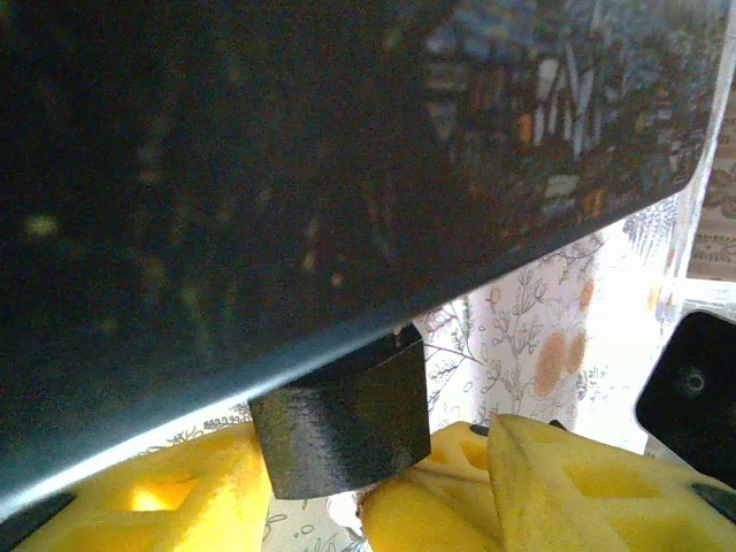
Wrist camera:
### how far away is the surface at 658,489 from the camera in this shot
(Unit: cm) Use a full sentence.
Looking through the camera, the surface at 658,489 is about 6.2 cm away.

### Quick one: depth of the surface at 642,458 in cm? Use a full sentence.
The image puts the surface at 642,458 at a depth of 7.0 cm.

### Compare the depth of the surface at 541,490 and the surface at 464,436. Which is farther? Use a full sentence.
Between the surface at 541,490 and the surface at 464,436, the one lying at greater depth is the surface at 464,436.

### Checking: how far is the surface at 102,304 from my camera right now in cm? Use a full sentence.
The surface at 102,304 sits 3.5 cm from the camera.

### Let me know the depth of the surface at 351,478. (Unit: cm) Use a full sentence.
The distance between the lens and the surface at 351,478 is 8.3 cm.

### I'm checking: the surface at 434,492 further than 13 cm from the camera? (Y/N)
N

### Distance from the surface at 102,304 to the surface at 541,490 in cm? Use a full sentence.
A straight line from the surface at 541,490 to the surface at 102,304 would be 6.2 cm long.

